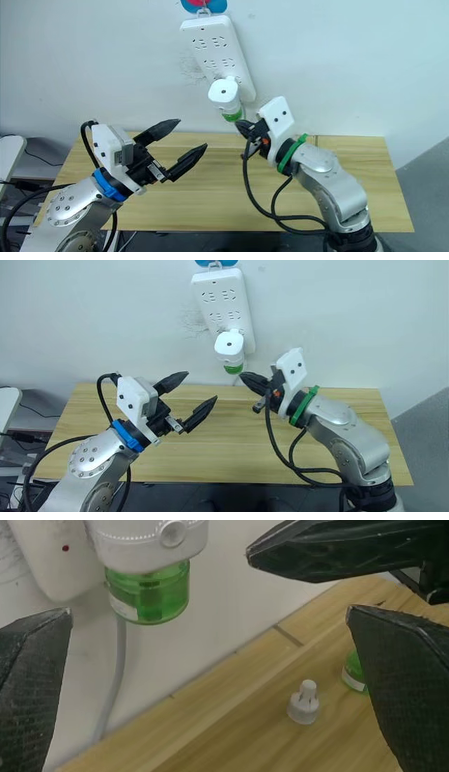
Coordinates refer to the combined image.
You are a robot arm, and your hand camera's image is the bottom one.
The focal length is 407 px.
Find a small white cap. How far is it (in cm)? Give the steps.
Position in the image: (304, 701)
Endpoints: (291, 698), (319, 706)
Apparent size = √((319 - 291)² + (706 - 698)²) = 29 px
Physical size ≈ 2.6 cm
Distance = focal length · physical size / apparent size = 407 · 2.6 / 29 = 36.5 cm
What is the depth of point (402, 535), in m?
0.14
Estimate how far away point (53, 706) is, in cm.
8.6
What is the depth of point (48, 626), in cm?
8.7
